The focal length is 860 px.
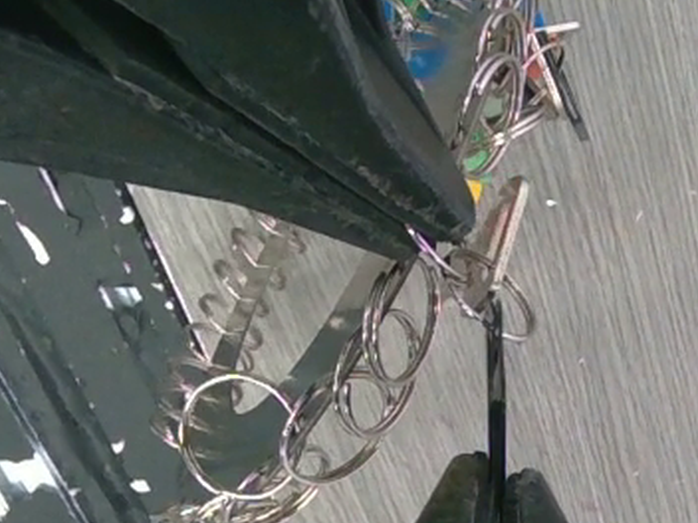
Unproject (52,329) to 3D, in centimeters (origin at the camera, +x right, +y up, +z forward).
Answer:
(-9.2, -2.3, 29.3)

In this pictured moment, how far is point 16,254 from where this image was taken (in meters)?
0.287

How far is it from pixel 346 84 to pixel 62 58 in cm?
2.6

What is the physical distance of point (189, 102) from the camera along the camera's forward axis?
8.1 cm

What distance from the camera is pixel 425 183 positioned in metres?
0.107

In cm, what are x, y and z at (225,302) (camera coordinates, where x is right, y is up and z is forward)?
(-3.8, -1.4, 29.1)

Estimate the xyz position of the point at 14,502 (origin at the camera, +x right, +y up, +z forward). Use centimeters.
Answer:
(-11.0, -8.2, 30.6)

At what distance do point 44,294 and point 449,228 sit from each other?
20.3cm

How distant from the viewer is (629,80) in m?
0.284

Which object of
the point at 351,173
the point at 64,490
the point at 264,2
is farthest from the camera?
the point at 64,490

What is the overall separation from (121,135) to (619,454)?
0.930 feet

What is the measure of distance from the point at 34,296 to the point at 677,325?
220 mm

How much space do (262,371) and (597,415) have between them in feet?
0.413

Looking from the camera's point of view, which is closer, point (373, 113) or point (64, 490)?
point (373, 113)

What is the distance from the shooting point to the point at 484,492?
4.41 inches

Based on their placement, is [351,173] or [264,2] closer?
[264,2]

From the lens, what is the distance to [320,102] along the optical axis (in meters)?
0.086

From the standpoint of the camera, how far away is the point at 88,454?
30.5 cm

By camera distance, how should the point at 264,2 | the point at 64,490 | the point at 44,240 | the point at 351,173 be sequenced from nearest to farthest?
1. the point at 264,2
2. the point at 351,173
3. the point at 44,240
4. the point at 64,490

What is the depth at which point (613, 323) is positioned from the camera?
12.06 inches

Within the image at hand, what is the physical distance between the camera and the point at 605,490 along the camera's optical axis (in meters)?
0.325

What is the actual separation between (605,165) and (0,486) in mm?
231

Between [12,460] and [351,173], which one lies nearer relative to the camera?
[351,173]
